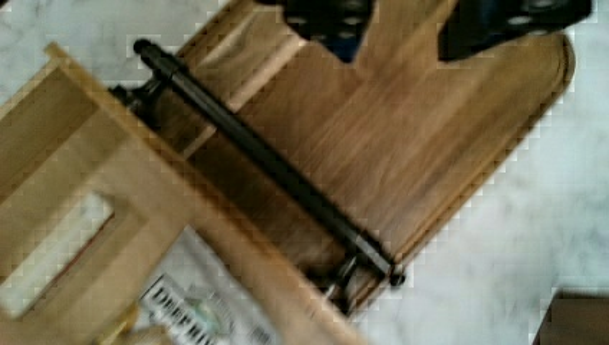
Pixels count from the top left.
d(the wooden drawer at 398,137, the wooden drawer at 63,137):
324 millimeters
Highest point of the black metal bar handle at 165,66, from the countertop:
89 millimeters
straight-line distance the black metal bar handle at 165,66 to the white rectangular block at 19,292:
223 millimeters
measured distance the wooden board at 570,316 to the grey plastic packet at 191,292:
321 millimeters
